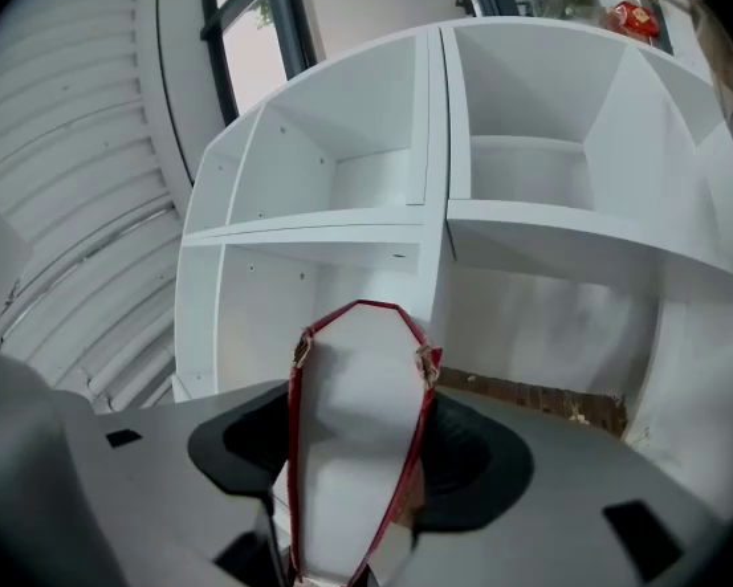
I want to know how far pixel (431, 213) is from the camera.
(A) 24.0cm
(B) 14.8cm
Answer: B
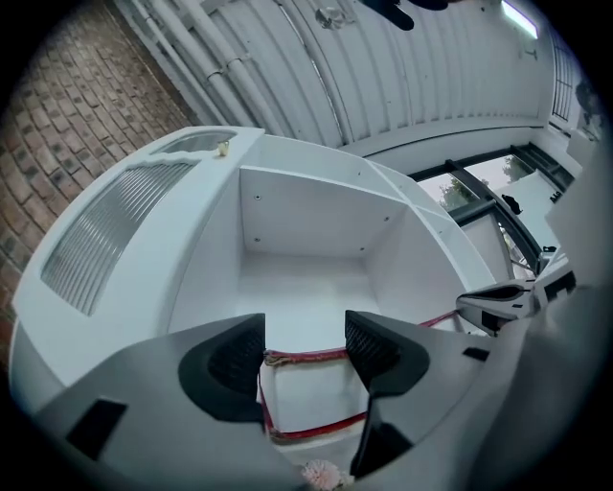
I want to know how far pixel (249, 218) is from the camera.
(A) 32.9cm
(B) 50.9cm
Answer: A
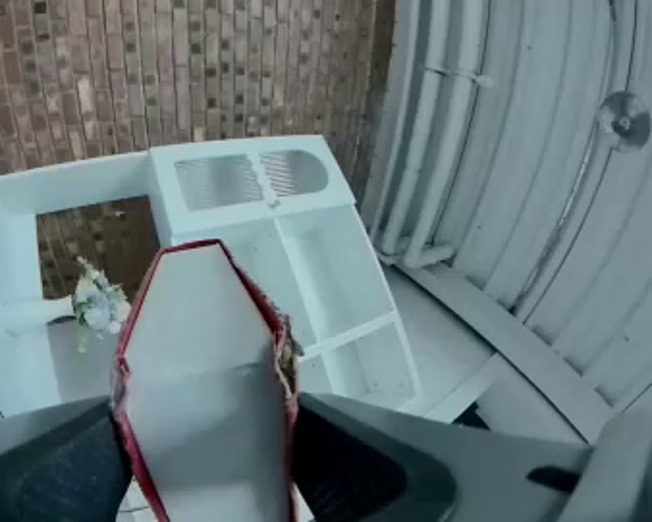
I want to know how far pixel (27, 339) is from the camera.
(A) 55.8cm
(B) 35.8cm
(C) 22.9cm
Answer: A
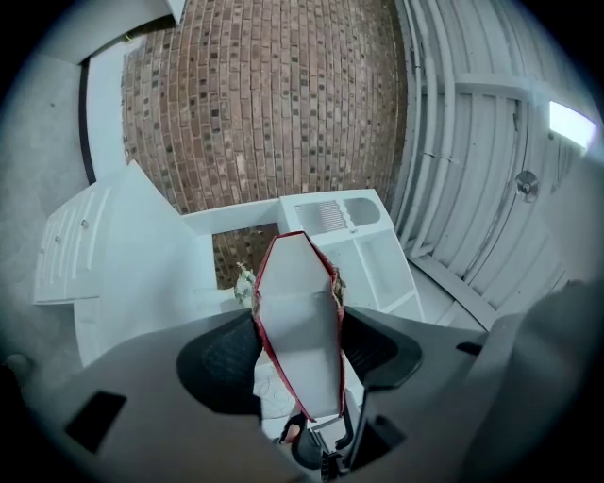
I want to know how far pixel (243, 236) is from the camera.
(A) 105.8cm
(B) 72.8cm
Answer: A
